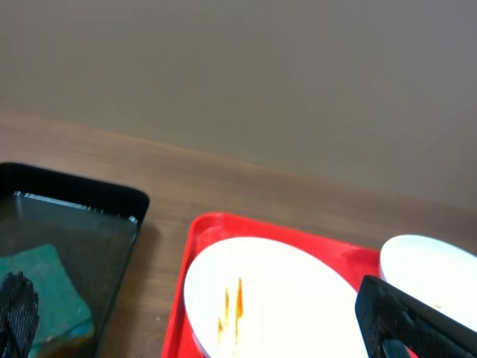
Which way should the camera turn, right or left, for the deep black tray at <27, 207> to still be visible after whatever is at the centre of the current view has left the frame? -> left
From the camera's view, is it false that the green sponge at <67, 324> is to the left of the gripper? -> no
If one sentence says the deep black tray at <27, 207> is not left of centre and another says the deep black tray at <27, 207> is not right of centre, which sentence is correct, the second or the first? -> the second
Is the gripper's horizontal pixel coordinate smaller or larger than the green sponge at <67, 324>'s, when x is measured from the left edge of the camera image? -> larger
